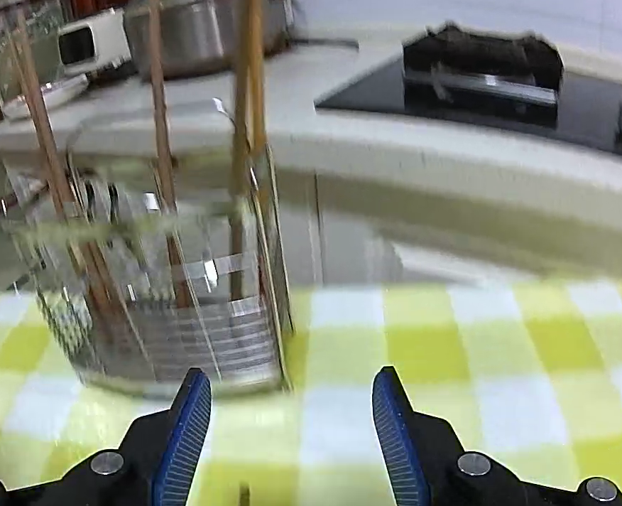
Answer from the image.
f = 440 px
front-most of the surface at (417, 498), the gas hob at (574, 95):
The surface at (417, 498).
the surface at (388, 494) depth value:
21.3 centimetres.
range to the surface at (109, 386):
28.9 centimetres.
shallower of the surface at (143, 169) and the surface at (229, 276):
The surface at (229, 276).
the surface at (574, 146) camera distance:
35.2 centimetres.
